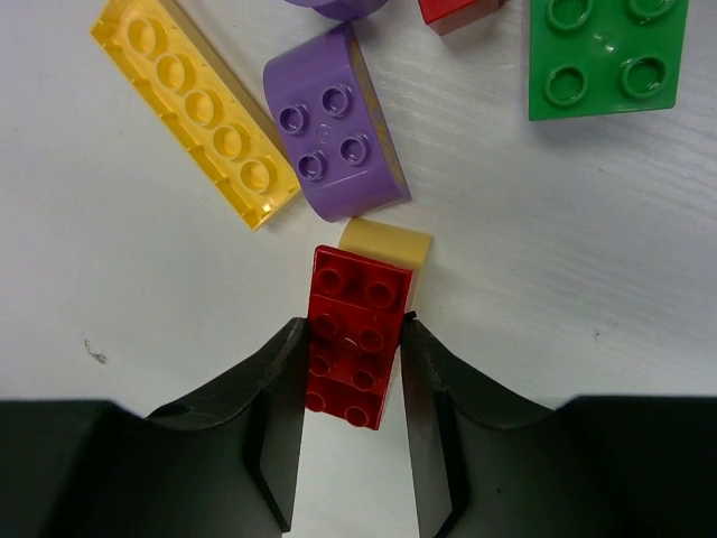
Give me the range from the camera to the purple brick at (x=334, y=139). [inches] roughly 5.6 in
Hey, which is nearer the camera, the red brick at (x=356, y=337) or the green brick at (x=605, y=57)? the green brick
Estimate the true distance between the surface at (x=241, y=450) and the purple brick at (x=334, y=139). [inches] roughly 4.0 in
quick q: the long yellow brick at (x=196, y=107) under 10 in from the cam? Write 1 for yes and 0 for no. 1
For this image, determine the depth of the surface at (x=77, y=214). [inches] roughly 8.3 in
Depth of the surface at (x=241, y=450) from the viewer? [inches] roughly 2.7 in
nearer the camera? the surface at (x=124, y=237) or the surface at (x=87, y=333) the surface at (x=124, y=237)
